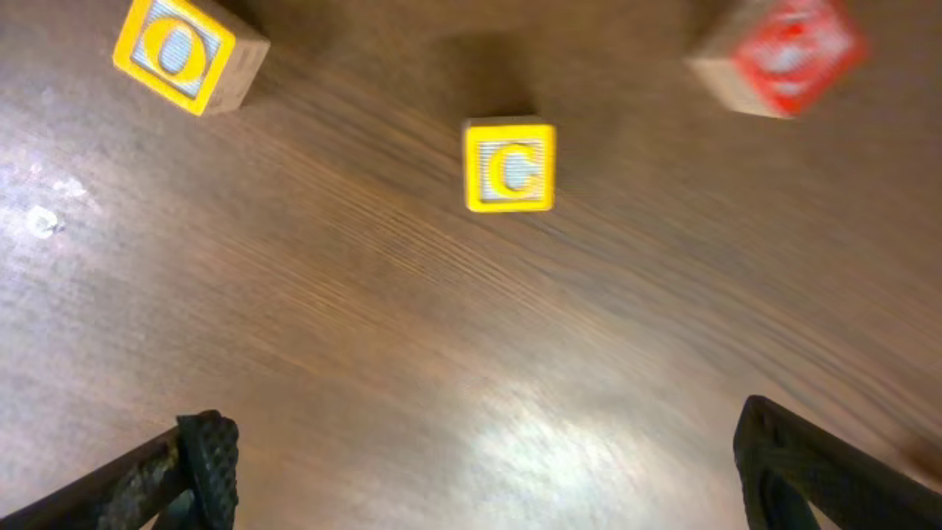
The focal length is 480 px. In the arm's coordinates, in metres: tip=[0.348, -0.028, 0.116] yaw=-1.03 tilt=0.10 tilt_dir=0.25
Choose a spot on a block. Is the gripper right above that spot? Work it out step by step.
Block: pixel (187, 50)
Spot straight below the gripper: (462, 245)
Offset right in the image ≈ -0.088 m
Offset up in the image ≈ 0.075 m
Image right, in the arm's axes = (cos(yaw), sin(yaw)) = (cos(-1.03), sin(-1.03)) = (0.515, -0.857)
Image up, in the arm's axes = (-sin(yaw), cos(yaw)) = (0.857, 0.515)
Move = offset right * image right + offset up * image up = -0.088 * (0.515, -0.857) + 0.075 * (0.857, 0.515) = (0.019, 0.114) m
Goal = tip + move = (0.348, -0.028) + (0.019, 0.114) = (0.367, 0.086) m
Length of the move = sqrt(0.019^2 + 0.114^2) = 0.116 m
Lined up (within 0.02 m)? 0.116 >= 0.02, so no
